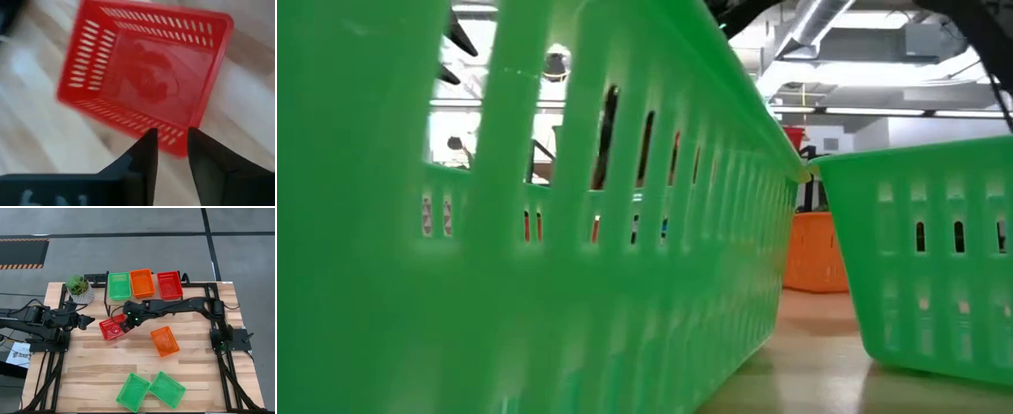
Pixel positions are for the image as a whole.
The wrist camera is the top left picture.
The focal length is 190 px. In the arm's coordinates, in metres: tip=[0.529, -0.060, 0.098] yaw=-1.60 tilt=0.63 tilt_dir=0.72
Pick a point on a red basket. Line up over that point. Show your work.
Red basket: pixel (148, 74)
Where the gripper would land: (204, 128)
Offset right in the picture: about -0.064 m
Offset up in the picture: about 0.062 m
Picture right, in the arm's axes = (cos(yaw), sin(yaw)) = (cos(-1.60), sin(-1.60)) = (-0.029, -1.000)
Picture up, in the arm's axes = (-sin(yaw), cos(yaw)) = (1.000, -0.029)
Move = offset right * picture right + offset up * picture up = -0.064 * (-0.029, -1.000) + 0.062 * (1.000, -0.029) = (0.064, 0.062) m
Goal = tip + move = (0.529, -0.060) + (0.064, 0.062) = (0.593, 0.002) m
Length of the move = sqrt(0.064^2 + 0.062^2) = 0.089 m
Lined up to begin with (within 0.02 m)? 0.089 >= 0.02, so no
